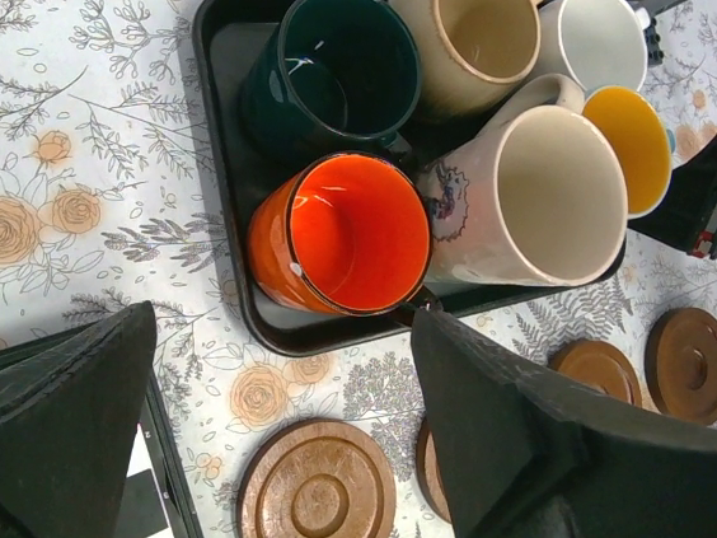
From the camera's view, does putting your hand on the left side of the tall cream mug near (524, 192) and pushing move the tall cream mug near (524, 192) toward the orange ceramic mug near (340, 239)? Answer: no
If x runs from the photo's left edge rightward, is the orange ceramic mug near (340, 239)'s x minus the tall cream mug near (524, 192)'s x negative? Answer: yes
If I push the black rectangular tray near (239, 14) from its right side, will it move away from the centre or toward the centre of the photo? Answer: away from the centre
